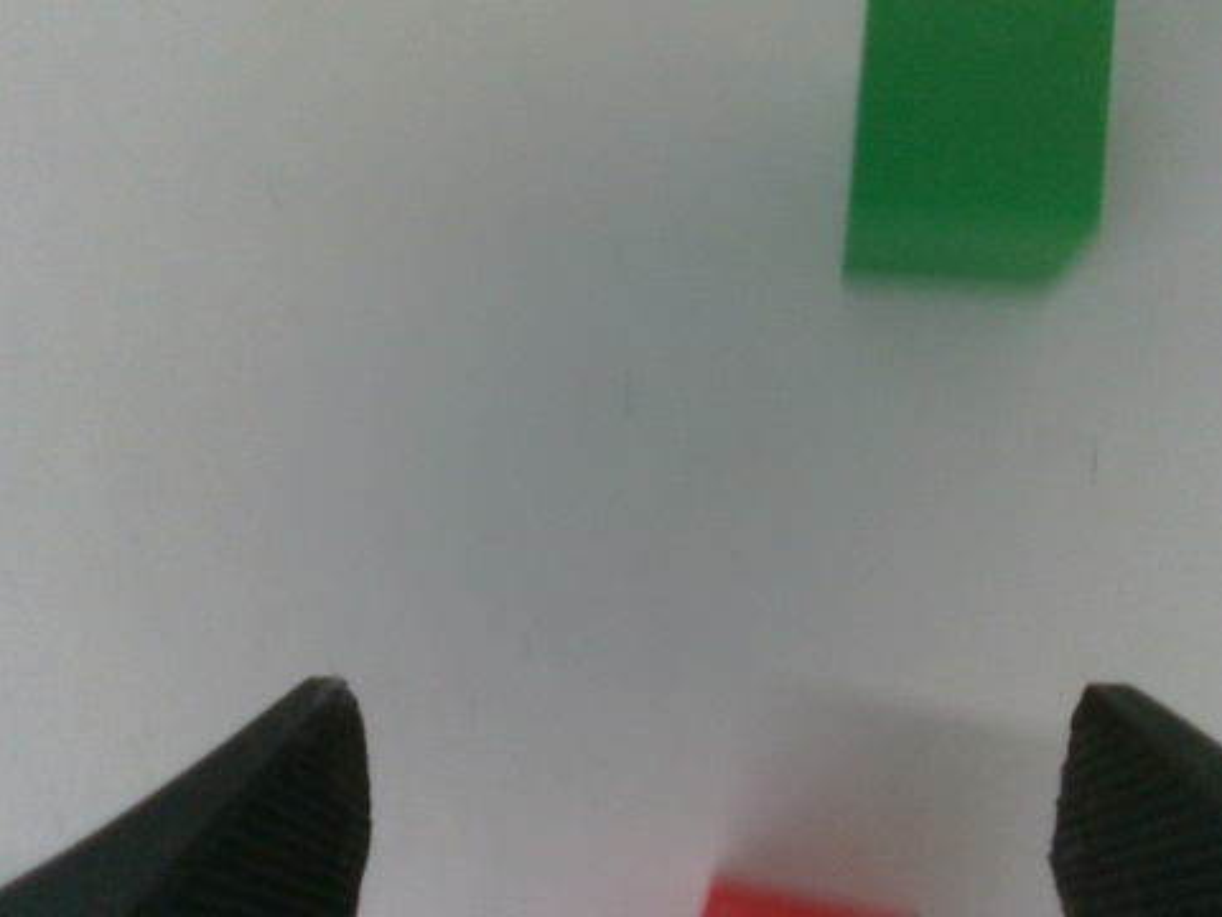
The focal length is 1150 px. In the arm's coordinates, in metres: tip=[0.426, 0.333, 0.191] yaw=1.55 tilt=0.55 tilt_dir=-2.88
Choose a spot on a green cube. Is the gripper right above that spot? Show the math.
Green cube: at (981, 143)
Spot straight below the gripper: (792, 705)
Error right in the picture ≈ 0.043 m
Error up in the picture ≈ 0.113 m
Picture right, in the arm's axes = (cos(yaw), sin(yaw)) = (cos(1.55), sin(1.55)) = (0.021, 1.000)
Picture up, in the arm's axes = (-sin(yaw), cos(yaw)) = (-1.000, 0.021)
Move = error right × picture right + error up × picture up = 0.043 × (0.021, 1.000) + 0.113 × (-1.000, 0.021) = (-0.112, 0.045) m
Target = tip + move = (0.426, 0.333) + (-0.112, 0.045) = (0.314, 0.378) m
Length of the move = √((-0.112)² + 0.045²) = 0.121 m
Lined up (within 0.02 m)? 0.121 ≥ 0.02, so no
